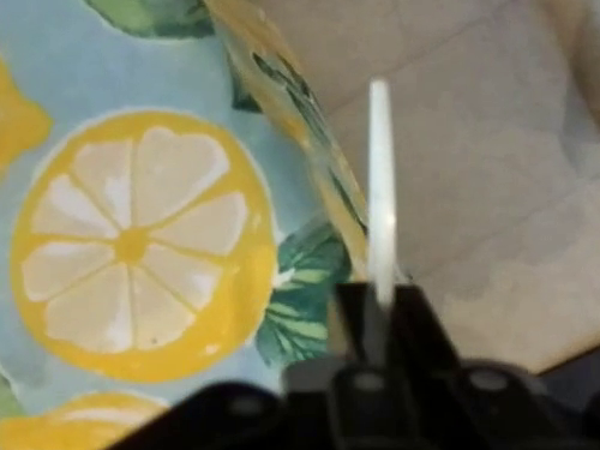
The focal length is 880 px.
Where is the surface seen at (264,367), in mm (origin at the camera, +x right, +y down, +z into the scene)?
(-10, 41, 250)

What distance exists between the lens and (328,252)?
0.248 metres

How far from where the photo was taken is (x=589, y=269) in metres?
1.077

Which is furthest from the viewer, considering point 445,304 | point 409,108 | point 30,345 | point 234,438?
point 445,304

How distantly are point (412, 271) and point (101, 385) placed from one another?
83.9cm

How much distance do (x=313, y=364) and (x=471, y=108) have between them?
0.889 meters

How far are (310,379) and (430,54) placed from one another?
877mm

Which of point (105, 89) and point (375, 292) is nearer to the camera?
point (375, 292)

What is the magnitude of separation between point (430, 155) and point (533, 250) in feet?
0.568

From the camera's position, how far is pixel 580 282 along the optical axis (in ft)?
3.549

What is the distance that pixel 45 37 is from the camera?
218mm

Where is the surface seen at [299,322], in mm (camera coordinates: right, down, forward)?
(0, 27, 247)

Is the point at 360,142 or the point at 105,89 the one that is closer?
the point at 105,89

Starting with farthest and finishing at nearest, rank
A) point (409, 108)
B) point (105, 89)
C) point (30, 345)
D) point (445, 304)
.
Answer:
point (445, 304), point (409, 108), point (30, 345), point (105, 89)

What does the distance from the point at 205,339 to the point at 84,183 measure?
56 millimetres

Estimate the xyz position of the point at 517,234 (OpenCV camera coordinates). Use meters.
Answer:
(0.253, 0.012, 1.057)

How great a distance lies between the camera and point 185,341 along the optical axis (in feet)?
0.808

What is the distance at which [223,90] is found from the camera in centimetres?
23.2

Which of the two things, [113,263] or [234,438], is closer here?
[234,438]

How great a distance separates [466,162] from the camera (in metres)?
1.023

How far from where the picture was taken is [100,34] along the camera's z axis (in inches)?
8.64

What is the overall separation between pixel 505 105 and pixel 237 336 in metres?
0.813

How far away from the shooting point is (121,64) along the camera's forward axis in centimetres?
22.2
